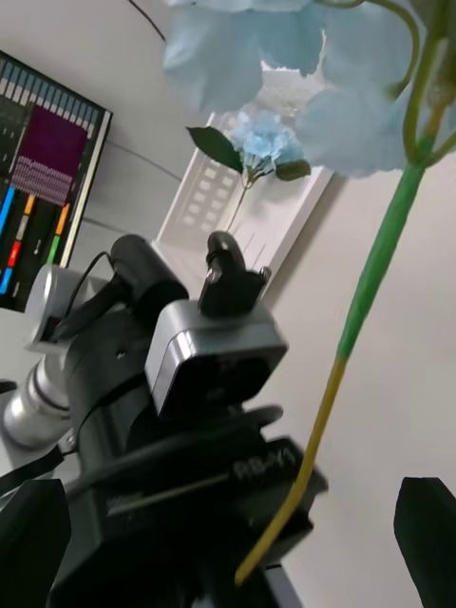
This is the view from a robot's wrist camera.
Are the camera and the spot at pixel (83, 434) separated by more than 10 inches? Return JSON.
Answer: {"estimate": false}
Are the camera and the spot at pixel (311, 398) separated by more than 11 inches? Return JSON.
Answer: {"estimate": true}
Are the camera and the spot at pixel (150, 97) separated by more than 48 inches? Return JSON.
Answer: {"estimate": true}
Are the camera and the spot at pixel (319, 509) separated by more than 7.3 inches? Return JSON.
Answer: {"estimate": true}
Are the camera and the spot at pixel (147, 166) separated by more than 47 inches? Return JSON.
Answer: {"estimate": true}
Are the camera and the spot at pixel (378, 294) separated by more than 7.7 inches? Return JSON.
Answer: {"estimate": true}
